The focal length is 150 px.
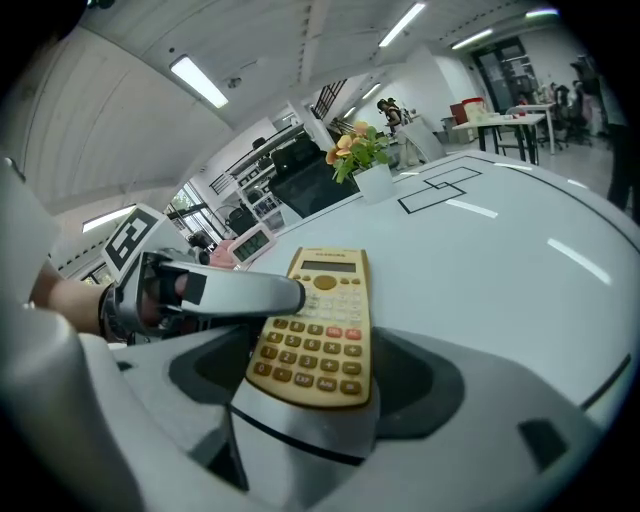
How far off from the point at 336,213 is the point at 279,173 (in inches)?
28.49

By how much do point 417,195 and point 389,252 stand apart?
0.463 feet

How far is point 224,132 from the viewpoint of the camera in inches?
97.24

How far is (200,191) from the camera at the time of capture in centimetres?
429.8

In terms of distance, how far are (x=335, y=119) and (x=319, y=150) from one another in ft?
21.08

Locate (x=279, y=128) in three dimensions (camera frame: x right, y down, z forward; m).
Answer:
(-1.057, -4.217, 4.039)

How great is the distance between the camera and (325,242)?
268 millimetres

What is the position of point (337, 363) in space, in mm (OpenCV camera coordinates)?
(14, 57, 70)

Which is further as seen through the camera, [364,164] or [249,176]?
[249,176]

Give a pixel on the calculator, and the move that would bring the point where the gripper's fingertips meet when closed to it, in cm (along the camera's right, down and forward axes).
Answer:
(321, 329), offset (1.3, -0.8, -1.9)

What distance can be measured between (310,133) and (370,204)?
3360mm

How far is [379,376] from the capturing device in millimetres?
64

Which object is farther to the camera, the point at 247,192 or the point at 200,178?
the point at 200,178

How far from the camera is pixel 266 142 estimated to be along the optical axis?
2.49m

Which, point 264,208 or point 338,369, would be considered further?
point 264,208

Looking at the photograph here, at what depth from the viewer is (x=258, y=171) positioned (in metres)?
2.80

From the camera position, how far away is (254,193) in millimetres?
2968

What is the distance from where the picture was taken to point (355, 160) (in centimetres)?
23.2
